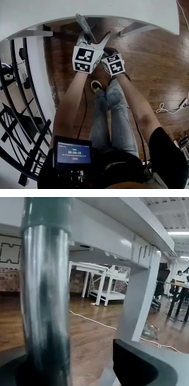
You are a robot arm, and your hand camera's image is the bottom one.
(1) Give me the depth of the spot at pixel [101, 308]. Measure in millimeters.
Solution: 2003
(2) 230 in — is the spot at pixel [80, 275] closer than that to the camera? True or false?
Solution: true
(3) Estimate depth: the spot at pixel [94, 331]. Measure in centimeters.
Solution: 117.2
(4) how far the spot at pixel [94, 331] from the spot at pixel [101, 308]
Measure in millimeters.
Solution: 851
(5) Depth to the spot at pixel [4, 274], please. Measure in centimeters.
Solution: 137.1
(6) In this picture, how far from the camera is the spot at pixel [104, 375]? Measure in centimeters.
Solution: 29.6
